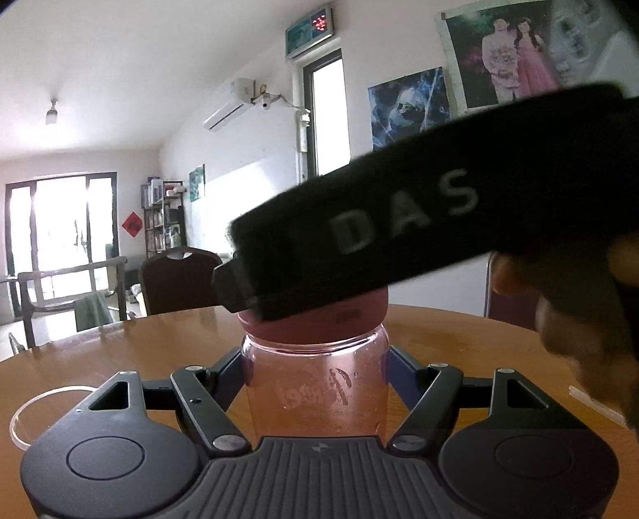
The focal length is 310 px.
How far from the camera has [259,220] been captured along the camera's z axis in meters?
0.071

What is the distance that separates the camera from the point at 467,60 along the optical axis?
1.045 m

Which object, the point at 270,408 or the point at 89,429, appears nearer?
the point at 89,429

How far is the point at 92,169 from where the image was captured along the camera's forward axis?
11.846 feet

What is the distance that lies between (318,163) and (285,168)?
293 mm

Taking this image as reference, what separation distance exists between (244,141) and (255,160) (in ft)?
0.904

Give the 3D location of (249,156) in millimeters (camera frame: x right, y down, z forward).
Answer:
(-613, -908, 2556)

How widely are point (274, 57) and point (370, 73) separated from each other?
1057 millimetres

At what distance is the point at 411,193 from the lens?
2.41 inches

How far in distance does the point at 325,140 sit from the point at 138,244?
3726 mm

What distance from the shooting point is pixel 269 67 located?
216.4 cm

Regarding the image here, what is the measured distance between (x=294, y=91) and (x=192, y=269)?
150.6 cm

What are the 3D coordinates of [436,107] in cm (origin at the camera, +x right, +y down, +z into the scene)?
(54.6, -72.0, 124.5)

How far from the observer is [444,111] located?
3.999 feet

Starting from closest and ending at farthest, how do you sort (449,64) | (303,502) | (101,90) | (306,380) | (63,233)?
1. (303,502)
2. (306,380)
3. (449,64)
4. (101,90)
5. (63,233)

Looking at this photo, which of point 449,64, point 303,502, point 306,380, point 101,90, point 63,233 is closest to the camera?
point 303,502

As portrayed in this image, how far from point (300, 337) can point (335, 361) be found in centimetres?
1.8

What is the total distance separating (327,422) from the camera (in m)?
0.118

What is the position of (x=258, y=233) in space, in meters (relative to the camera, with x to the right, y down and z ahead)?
(-0.014, -0.006, 0.072)

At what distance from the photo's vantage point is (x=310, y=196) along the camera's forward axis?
67 mm

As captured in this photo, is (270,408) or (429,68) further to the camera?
(429,68)

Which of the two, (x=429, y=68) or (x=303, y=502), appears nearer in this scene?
(x=303, y=502)

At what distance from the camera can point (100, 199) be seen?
3790 millimetres
